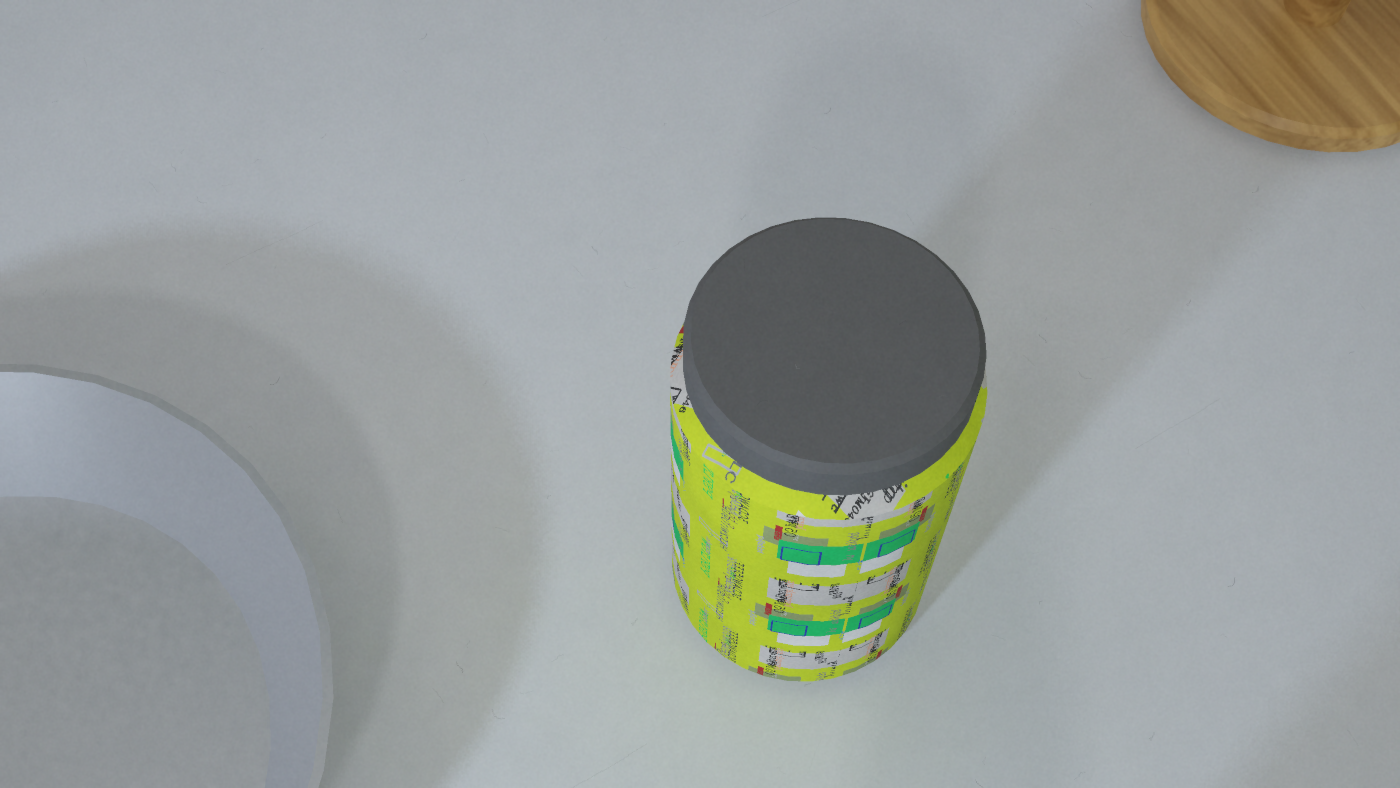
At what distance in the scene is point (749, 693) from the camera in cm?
48.6

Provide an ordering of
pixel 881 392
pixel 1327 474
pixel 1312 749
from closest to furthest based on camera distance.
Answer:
pixel 881 392, pixel 1312 749, pixel 1327 474

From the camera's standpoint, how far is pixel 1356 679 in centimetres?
49.1

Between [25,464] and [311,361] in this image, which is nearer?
[25,464]

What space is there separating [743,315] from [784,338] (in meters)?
0.012

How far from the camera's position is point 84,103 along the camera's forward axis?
604 mm

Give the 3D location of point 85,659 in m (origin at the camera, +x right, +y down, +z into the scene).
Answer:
(-0.194, 0.084, 0.485)

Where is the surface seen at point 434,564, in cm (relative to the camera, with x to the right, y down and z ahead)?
(-8.8, 5.6, 50.7)

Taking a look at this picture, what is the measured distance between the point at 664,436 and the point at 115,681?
19.3 cm

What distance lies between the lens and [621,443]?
0.531m

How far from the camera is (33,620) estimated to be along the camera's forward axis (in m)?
0.492

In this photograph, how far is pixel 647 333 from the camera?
55.3cm

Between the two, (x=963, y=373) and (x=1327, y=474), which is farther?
(x=1327, y=474)

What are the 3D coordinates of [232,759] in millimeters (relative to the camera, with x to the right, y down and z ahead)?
(-143, 112, 470)

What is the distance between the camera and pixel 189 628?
0.491m

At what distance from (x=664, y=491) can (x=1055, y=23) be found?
26.7 centimetres

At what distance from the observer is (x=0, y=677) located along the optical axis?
0.482m

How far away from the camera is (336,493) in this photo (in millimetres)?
520

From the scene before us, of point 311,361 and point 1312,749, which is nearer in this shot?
point 1312,749

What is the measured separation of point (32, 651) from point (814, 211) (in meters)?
0.310

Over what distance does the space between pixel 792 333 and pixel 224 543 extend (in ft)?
0.706

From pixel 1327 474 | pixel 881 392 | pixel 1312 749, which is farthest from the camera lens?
pixel 1327 474

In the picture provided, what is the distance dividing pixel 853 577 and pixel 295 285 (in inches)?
10.10
